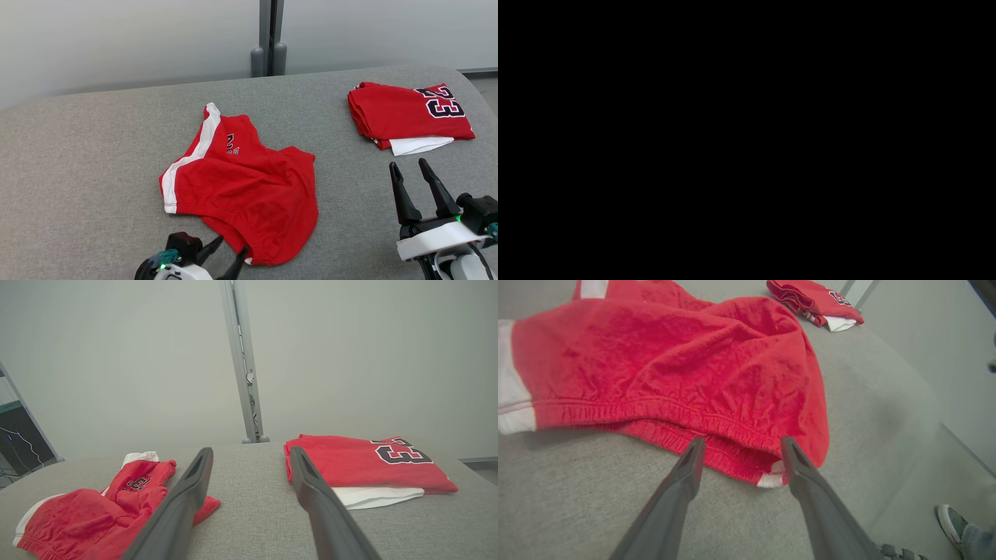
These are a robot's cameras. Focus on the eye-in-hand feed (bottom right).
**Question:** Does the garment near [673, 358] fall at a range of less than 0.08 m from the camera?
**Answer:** No

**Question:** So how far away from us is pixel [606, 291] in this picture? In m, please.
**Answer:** The depth is 0.165 m.

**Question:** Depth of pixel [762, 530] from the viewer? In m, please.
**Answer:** About 0.142 m.

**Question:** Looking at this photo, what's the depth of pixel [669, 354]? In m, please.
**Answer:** Estimated at 0.137 m.

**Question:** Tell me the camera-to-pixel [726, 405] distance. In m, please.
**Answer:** The depth is 0.151 m.

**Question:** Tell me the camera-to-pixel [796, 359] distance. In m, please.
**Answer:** It's 0.155 m away.

